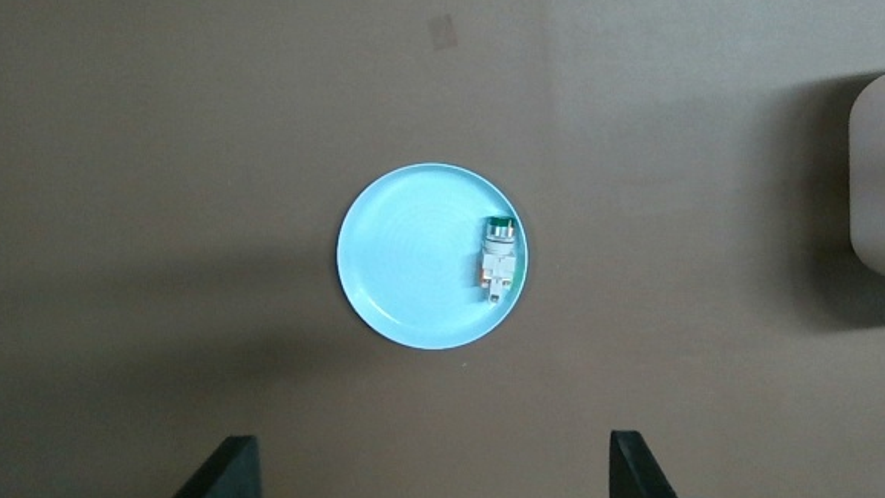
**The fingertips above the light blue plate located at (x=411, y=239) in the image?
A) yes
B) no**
B) no

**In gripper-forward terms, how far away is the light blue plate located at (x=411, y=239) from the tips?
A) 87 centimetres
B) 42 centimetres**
B) 42 centimetres

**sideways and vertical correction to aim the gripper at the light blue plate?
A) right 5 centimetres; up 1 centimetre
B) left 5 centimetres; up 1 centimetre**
B) left 5 centimetres; up 1 centimetre

